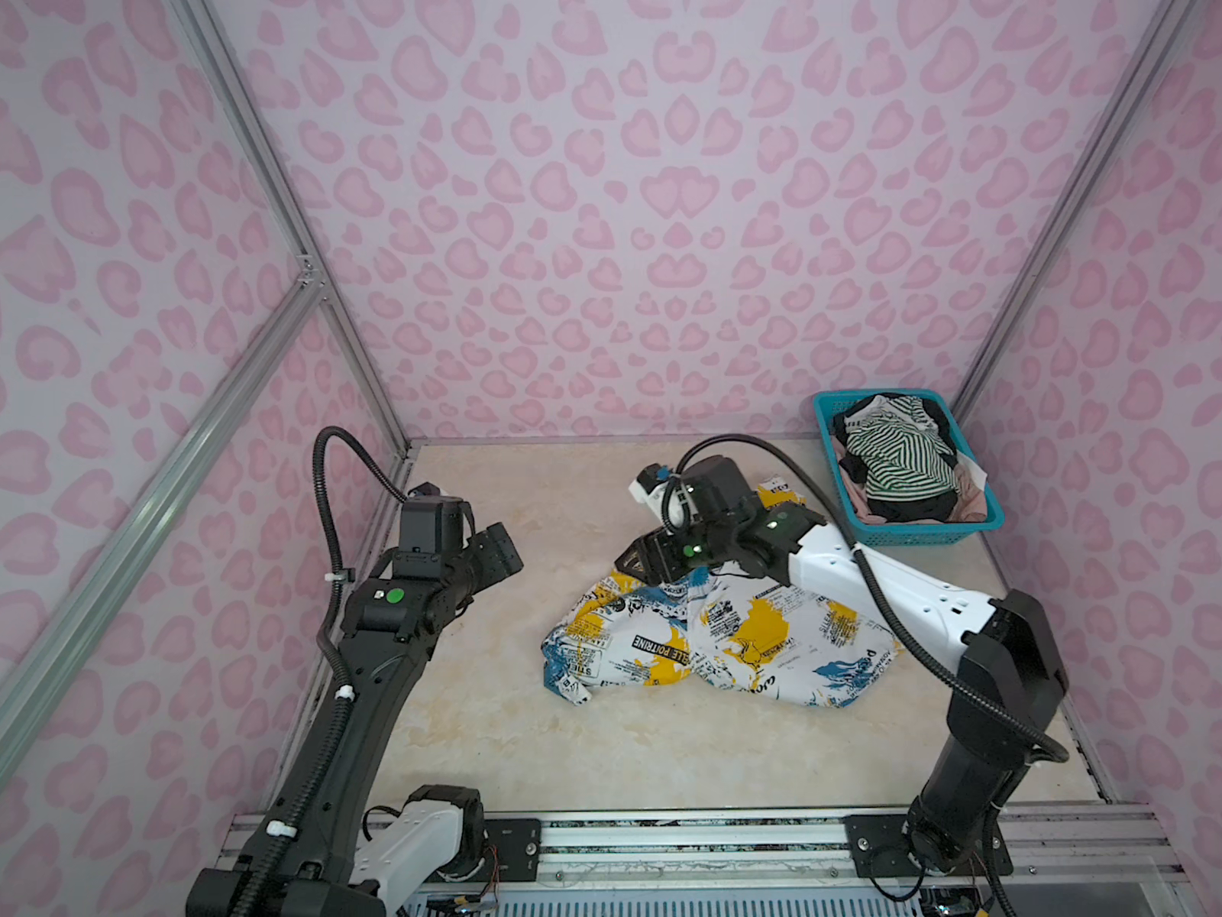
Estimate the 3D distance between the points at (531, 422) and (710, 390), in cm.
39.2
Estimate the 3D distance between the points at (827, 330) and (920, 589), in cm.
68.8
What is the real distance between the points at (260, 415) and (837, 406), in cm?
102.5
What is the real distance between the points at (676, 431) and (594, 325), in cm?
31.1
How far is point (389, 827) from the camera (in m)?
0.58
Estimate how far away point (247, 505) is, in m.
0.82
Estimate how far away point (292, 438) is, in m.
0.93
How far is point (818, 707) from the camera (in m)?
0.85
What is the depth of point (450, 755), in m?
0.83
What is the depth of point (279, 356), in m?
0.83
